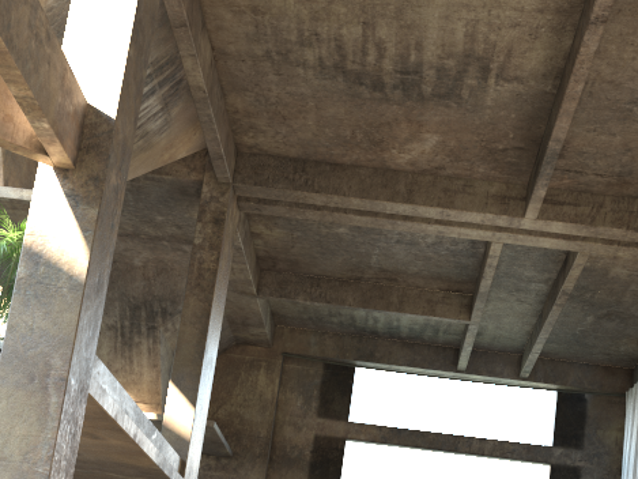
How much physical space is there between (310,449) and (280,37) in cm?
1330

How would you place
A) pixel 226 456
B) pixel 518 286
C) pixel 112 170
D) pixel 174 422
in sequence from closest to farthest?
1. pixel 112 170
2. pixel 174 422
3. pixel 518 286
4. pixel 226 456

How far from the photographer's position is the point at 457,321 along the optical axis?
2368 centimetres

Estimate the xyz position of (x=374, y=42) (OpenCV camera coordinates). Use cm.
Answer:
(71, -242, 1545)

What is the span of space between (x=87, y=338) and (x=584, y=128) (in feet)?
28.1

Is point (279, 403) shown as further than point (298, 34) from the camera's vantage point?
Yes

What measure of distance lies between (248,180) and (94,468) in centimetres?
554

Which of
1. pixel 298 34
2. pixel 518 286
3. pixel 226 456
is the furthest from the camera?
pixel 226 456

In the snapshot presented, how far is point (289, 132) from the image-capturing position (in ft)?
59.6

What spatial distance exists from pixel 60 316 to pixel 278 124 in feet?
26.3

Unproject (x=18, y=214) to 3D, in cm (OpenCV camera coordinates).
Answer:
(-333, -25, 1363)

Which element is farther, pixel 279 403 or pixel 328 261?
pixel 279 403

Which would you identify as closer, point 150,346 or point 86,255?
point 86,255

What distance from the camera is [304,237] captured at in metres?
22.1

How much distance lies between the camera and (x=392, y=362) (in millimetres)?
27149

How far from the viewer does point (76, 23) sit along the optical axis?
452 inches

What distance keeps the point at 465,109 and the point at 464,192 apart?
2.24 metres

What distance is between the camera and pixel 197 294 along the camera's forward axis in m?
18.2

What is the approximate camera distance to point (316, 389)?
27.3m

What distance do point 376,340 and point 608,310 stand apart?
596 cm

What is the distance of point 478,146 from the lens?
58.0 ft

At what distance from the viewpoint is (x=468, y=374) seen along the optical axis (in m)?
27.0

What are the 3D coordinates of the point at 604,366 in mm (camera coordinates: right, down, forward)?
(6509, 2874, 26903)
